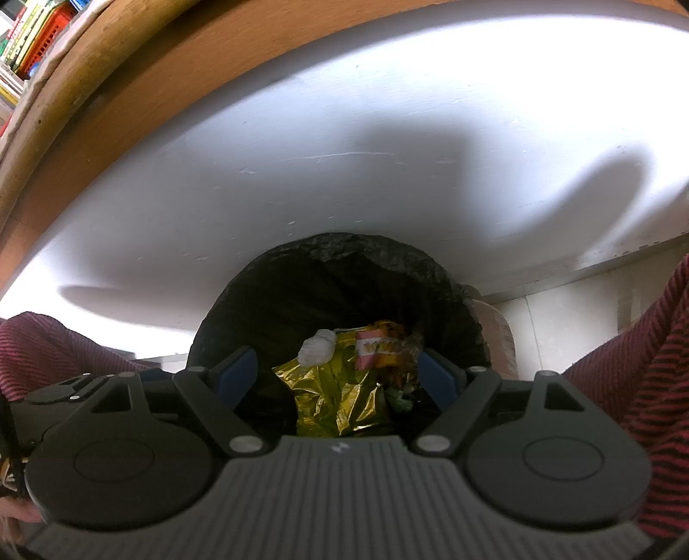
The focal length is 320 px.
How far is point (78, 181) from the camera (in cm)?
14.5
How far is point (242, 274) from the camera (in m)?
0.303
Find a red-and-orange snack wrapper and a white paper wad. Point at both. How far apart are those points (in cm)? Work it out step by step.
Red-and-orange snack wrapper: at (379, 346), depth ≈ 34.0 cm
White paper wad: at (316, 349), depth ≈ 35.9 cm
Gap in the image plane ≈ 7.0 cm
Depth gap = 35.9 - 34.0 = 1.9 cm
Straight-line distance = √(gap in the image plane² + depth gap²) = √(7.0² + 1.9²) = 7.3 cm
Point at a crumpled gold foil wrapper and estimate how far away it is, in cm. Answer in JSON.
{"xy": [336, 400], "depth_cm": 34.4}
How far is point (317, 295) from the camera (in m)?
0.333
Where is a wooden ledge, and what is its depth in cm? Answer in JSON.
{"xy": [128, 77], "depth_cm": 9.7}
